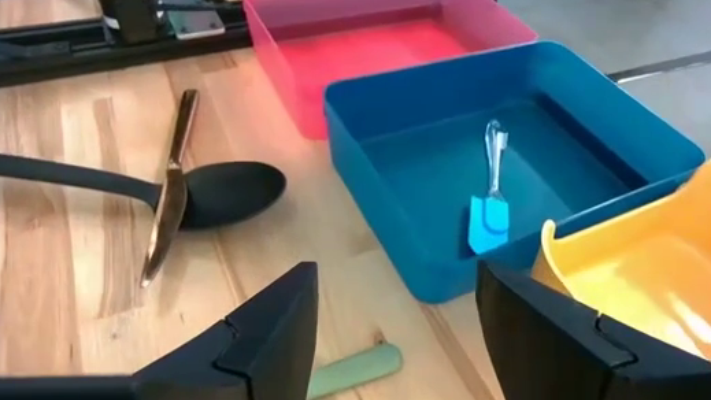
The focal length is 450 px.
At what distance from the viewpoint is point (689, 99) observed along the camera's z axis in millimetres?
1988

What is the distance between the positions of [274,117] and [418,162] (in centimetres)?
14.3

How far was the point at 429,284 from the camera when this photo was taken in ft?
0.907

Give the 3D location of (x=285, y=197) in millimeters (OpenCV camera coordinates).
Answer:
(-56, -2, 361)

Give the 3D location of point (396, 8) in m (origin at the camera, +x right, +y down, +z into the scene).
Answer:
(0.050, -0.231, 0.542)

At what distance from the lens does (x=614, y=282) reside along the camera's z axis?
0.322 metres

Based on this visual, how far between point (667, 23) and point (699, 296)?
281.9 cm

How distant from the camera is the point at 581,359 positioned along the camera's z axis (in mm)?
63

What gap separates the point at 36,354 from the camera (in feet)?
0.871

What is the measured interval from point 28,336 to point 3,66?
281 mm

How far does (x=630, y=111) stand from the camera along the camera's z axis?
0.376 metres

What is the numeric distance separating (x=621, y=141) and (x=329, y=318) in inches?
11.77

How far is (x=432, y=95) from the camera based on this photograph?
0.396 m

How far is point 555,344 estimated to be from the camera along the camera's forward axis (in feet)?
0.228

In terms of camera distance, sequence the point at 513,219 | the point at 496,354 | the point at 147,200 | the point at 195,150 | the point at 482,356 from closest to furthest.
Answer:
the point at 496,354
the point at 482,356
the point at 147,200
the point at 513,219
the point at 195,150

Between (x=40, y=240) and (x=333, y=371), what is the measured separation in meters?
0.229

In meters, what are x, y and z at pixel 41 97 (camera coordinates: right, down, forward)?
(-0.293, -0.095, 0.420)

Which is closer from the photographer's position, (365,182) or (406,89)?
(365,182)

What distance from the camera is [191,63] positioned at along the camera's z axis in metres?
0.474

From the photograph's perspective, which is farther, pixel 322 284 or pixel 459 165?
pixel 459 165

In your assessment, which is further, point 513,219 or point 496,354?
point 513,219

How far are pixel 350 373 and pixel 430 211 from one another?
15.0 cm

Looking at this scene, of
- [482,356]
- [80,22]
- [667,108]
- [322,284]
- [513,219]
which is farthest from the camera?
[667,108]
